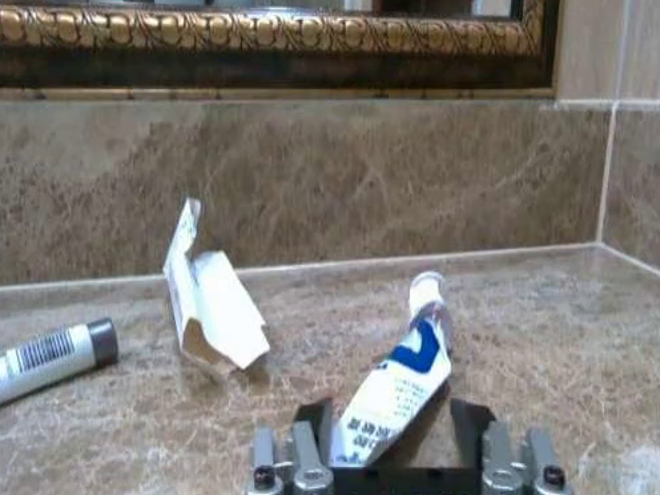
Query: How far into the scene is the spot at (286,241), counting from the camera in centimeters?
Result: 44.4 centimetres
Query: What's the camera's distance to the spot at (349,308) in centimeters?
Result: 36.1 centimetres
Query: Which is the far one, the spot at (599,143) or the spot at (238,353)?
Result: the spot at (599,143)
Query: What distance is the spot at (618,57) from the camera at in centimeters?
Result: 45.9 centimetres
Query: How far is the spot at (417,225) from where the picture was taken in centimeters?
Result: 45.9 centimetres
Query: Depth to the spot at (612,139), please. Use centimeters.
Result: 46.1 centimetres
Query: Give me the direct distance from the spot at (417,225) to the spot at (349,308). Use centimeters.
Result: 13.6 centimetres
